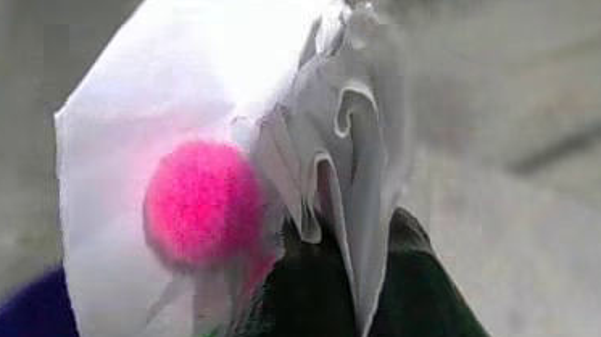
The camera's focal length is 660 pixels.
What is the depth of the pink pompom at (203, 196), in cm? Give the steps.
Actual size ≈ 2.0 cm
Opposite edges: (203, 142), (203, 263)
Size in pixels = 263 - 142 = 121 px
Distance from the camera = focal length * actual size / size in pixels = 660 * 2.0 / 121 = 10.9 cm
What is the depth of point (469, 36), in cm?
85.3
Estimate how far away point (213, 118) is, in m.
0.115
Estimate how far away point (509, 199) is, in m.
0.779
